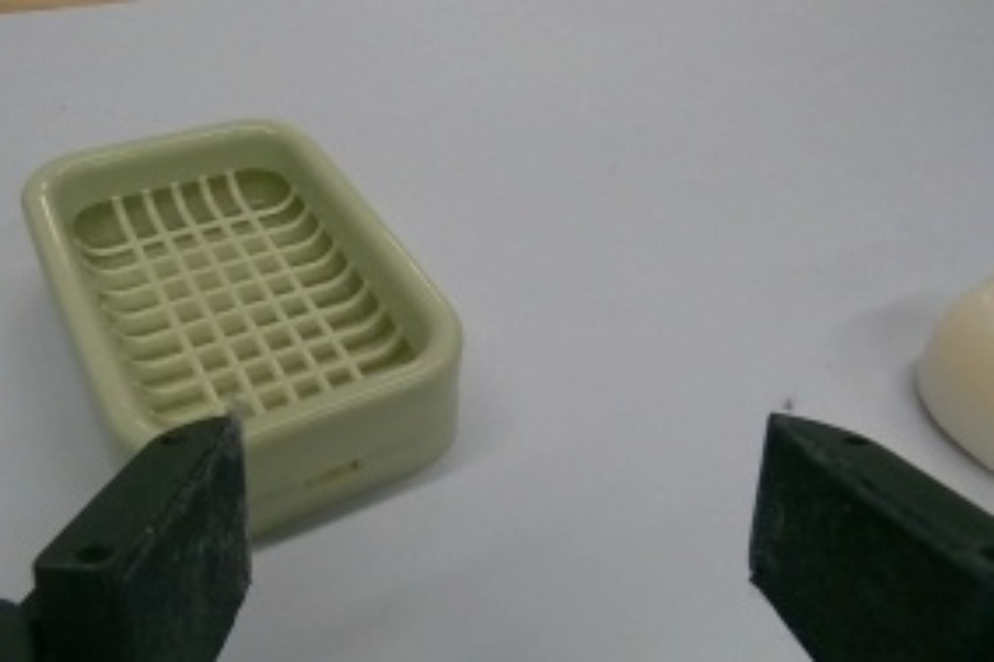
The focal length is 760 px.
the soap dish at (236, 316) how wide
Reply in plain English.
The true width of the soap dish at (236, 316) is 3.2 inches.
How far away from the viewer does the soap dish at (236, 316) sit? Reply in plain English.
The soap dish at (236, 316) is at a depth of 7.9 inches.
